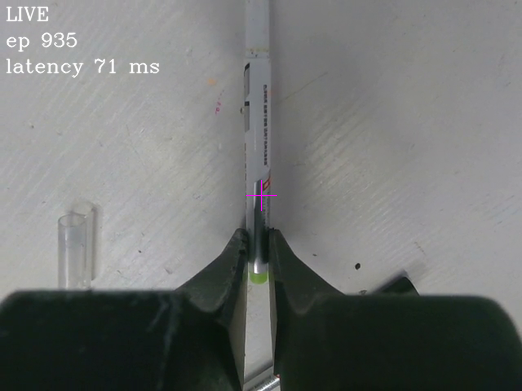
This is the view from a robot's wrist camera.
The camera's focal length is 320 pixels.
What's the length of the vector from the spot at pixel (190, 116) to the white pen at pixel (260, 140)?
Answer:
Close to 30 mm.
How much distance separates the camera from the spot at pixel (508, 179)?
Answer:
Maybe 137 mm.
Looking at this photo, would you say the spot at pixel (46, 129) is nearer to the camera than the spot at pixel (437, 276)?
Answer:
Yep
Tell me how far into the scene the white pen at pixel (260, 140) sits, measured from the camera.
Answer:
127 mm.
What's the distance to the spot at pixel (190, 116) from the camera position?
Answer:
128 mm.
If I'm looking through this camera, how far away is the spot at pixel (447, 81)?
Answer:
Somewhere near 120 mm.
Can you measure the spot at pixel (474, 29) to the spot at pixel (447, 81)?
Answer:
Approximately 19 mm.
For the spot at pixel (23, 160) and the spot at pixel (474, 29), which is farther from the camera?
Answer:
the spot at pixel (23, 160)
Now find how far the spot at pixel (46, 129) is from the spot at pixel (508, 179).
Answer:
About 199 mm.
